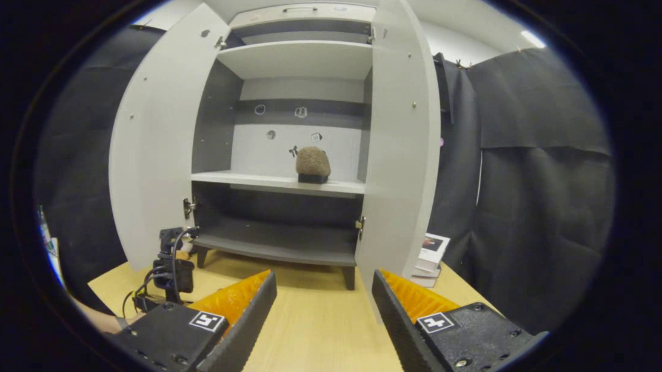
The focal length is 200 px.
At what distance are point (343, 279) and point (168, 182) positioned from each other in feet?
1.858

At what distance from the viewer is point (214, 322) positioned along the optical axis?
0.055 meters

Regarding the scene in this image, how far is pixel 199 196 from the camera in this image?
0.488 metres

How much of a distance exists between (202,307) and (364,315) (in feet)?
1.372

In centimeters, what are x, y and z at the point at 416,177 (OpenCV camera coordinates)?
(9.9, -1.3, 20.9)

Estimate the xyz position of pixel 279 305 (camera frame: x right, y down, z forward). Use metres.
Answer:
(-0.122, 0.325, 0.375)

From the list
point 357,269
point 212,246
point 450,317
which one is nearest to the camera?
point 450,317

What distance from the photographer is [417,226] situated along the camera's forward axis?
19.7 cm

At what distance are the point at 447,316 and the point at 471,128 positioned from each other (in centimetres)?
123.7

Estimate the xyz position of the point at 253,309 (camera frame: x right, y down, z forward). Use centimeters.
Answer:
(-4.5, 8.1, 8.5)

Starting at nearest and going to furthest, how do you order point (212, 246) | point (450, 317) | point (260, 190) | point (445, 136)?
point (450, 317) → point (212, 246) → point (260, 190) → point (445, 136)

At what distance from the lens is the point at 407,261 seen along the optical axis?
0.204m

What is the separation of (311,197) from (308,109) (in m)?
0.376

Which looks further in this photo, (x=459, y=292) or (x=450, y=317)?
(x=459, y=292)

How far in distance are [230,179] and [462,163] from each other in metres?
1.138

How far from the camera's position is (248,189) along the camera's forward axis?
70.0 cm

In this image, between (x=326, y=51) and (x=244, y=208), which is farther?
(x=244, y=208)

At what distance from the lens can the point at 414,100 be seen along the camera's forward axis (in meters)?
0.209

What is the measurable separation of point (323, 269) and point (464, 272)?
1.048 m

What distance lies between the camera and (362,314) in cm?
35.8

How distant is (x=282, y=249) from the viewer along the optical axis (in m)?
0.463

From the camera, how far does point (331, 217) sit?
2.326ft

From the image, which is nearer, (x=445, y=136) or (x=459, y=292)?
(x=459, y=292)
